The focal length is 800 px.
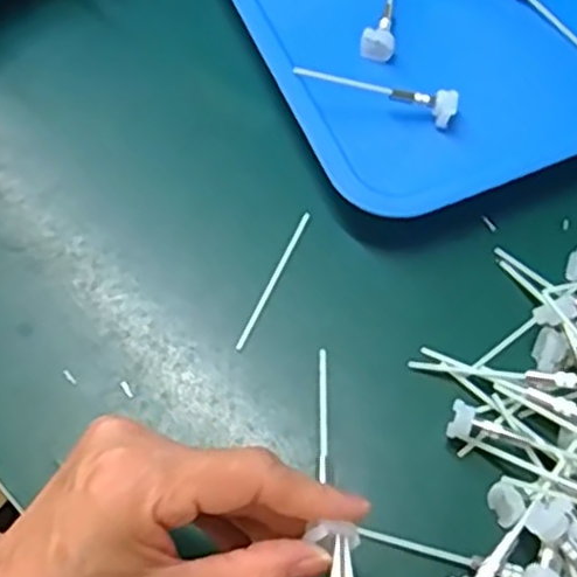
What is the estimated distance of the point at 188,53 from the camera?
44.7 centimetres

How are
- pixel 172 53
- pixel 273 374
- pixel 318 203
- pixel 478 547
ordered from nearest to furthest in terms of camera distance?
pixel 478 547 < pixel 273 374 < pixel 318 203 < pixel 172 53

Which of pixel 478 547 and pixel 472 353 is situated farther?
pixel 472 353

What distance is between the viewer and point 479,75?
44.7 cm

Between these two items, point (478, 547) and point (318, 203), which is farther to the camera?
point (318, 203)

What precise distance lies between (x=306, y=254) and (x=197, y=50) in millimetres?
140

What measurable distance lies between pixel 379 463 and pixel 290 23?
9.96 inches

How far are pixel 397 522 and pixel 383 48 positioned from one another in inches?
10.09

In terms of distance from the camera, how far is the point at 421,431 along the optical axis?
0.36m

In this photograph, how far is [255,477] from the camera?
0.25 metres

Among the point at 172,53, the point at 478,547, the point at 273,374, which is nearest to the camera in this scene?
the point at 478,547

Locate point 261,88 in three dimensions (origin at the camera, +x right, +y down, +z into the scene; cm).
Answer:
(-1.5, -10.8, 43.2)

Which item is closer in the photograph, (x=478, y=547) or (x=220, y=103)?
(x=478, y=547)

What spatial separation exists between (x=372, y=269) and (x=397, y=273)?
1.3 centimetres

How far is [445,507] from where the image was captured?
1.125 ft

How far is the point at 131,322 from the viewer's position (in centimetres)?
38.0

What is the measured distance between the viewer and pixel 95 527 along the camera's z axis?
24.0 centimetres

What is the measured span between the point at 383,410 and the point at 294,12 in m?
0.24

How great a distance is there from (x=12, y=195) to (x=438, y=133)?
0.22 meters

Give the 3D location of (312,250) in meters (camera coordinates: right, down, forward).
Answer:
(0.012, -0.019, 0.396)

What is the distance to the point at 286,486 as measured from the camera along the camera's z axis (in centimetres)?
25.8

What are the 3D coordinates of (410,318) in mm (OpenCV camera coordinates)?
(59, 14, 382)

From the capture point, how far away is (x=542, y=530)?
1.010ft
